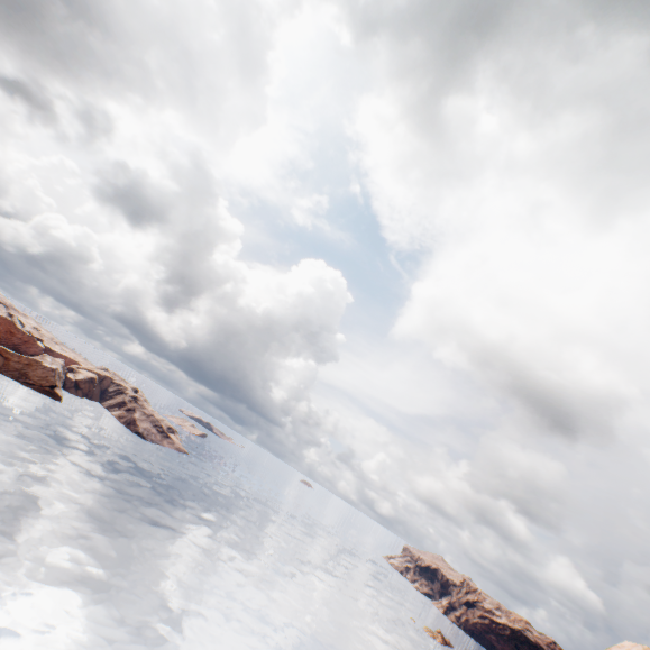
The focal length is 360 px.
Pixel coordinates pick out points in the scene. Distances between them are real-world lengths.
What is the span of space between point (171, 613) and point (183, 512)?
3766 centimetres

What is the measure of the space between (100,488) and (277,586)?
126ft

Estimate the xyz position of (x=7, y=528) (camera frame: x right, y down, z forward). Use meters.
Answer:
(-35.92, 23.08, 40.88)

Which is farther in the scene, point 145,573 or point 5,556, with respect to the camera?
point 145,573

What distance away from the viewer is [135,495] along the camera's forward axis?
71.6 meters

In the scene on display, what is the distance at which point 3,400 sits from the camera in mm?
79600

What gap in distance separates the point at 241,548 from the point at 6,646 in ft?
185

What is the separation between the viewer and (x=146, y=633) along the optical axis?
37663 millimetres

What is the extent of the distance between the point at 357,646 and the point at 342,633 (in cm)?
318

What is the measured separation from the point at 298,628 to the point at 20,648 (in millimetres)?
43208

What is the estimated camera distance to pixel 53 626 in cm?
3196

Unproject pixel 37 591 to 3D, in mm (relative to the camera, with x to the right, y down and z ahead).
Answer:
(-27770, 25807, 34768)

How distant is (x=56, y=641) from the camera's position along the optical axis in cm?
3081

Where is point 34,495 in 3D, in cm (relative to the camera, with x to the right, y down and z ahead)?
(-4050, 2390, 5038)

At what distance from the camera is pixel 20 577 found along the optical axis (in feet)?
115

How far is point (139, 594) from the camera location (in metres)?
43.2

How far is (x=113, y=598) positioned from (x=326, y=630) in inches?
1638

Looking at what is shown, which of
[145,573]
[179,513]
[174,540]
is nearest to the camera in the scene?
[145,573]

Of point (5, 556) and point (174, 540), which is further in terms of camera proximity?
point (174, 540)

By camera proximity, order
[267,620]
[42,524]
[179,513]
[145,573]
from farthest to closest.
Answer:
[179,513], [267,620], [145,573], [42,524]

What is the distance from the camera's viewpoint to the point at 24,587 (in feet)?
112

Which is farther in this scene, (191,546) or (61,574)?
(191,546)

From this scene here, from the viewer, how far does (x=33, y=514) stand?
46.1 m
